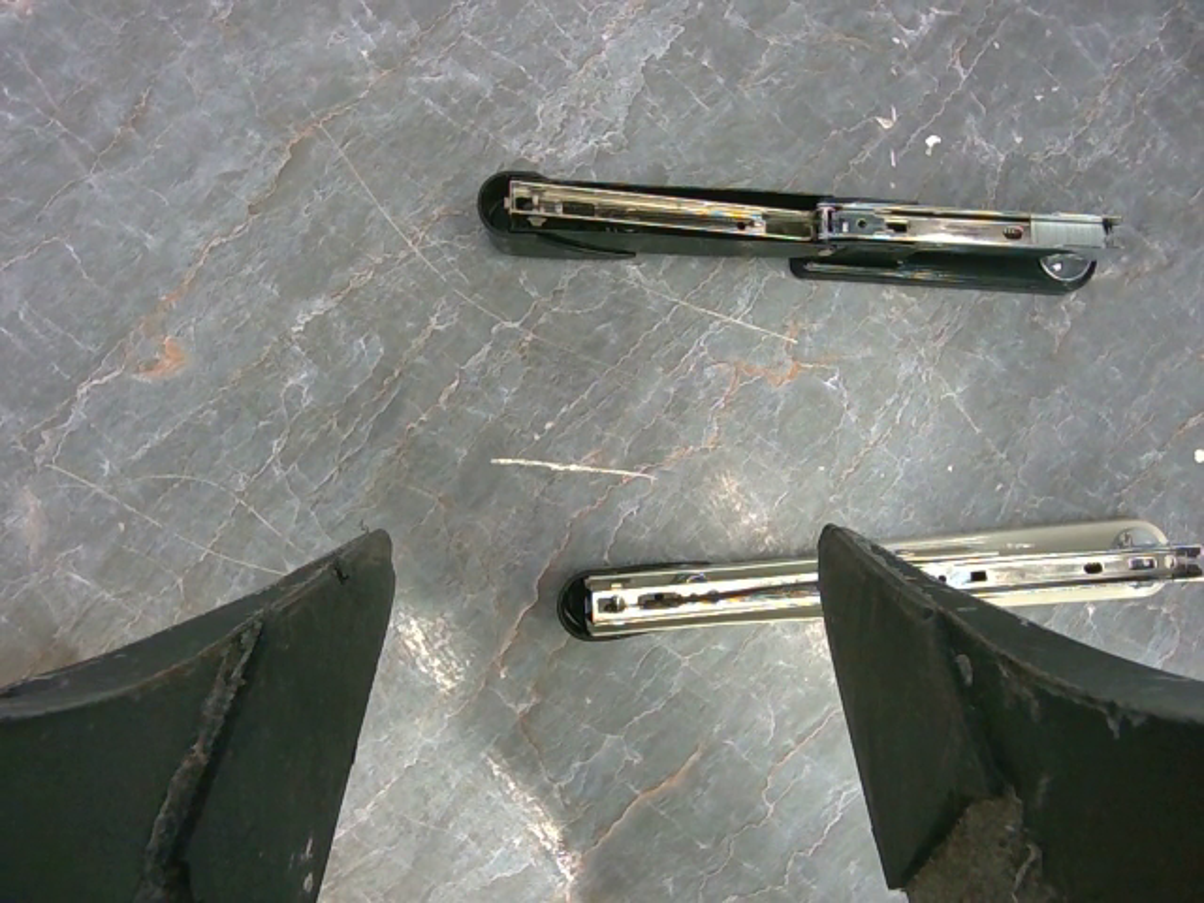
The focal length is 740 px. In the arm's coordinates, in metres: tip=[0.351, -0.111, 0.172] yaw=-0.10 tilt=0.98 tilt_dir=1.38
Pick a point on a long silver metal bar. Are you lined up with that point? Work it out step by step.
Long silver metal bar: pixel (1114, 559)
Where the gripper would land, going straight down: (556, 542)
Gap right in the image: about 0.240 m
Gap up in the image: about -0.009 m
Image right, in the arm's axes = (cos(yaw), sin(yaw)) = (cos(-0.10), sin(-0.10)) = (0.995, -0.100)
Image up, in the arm's axes = (-sin(yaw), cos(yaw)) = (0.100, 0.995)
Move = gap right * image right + gap up * image up = 0.240 * (0.995, -0.100) + (-0.009) * (0.100, 0.995) = (0.238, -0.033) m
Target = tip + move = (0.351, -0.111) + (0.238, -0.033) = (0.589, -0.144) m
Length of the move = sqrt(0.238^2 + (-0.033)^2) = 0.240 m
Lined up (within 0.02 m)? 0.240 >= 0.02, so no
